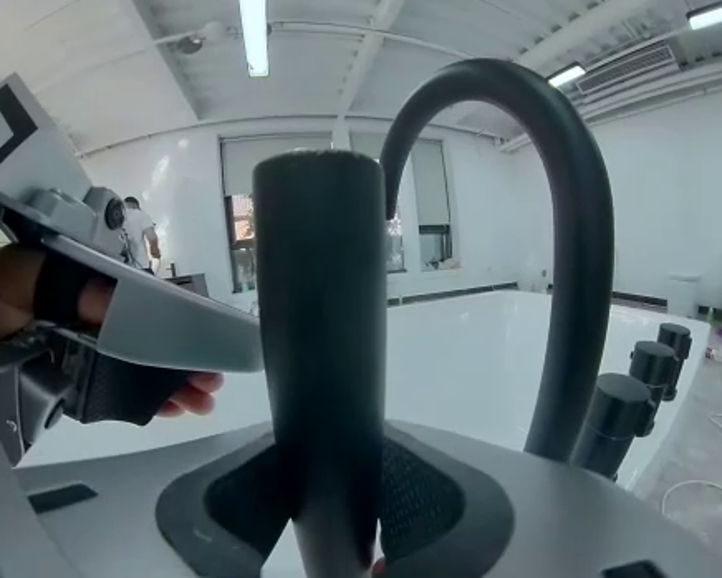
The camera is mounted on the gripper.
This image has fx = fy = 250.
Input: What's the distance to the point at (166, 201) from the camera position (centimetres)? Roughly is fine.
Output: 253
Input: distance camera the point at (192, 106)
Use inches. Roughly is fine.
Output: 83
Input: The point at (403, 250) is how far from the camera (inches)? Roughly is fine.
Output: 147
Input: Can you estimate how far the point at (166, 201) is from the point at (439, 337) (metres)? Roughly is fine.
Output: 3.44
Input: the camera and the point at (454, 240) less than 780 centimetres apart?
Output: yes
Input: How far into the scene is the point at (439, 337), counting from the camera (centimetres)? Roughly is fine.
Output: 84
